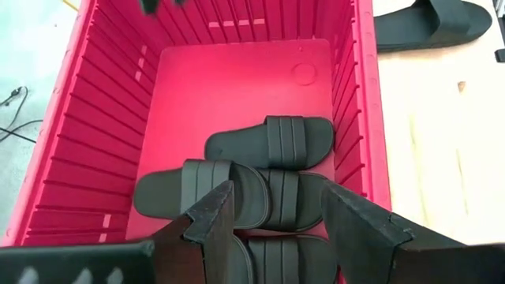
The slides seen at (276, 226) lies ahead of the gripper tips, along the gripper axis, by 24 cm.
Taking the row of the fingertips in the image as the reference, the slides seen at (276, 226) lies below it.
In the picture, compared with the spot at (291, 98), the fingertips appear lower.
